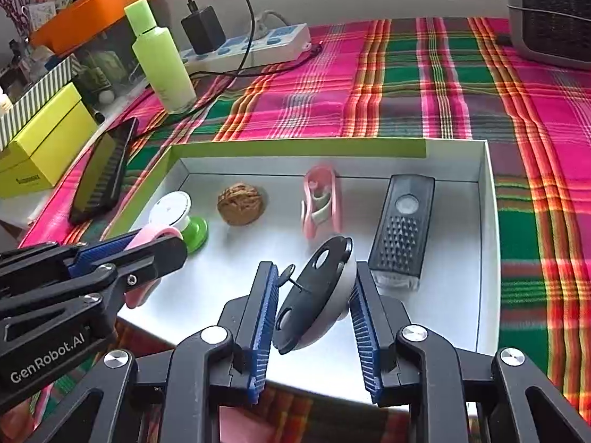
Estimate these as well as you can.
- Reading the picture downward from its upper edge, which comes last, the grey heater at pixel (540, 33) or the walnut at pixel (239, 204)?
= the walnut
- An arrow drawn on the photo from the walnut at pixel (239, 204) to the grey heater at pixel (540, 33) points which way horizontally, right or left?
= right
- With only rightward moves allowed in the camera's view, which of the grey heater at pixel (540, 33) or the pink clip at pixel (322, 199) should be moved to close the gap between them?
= the pink clip
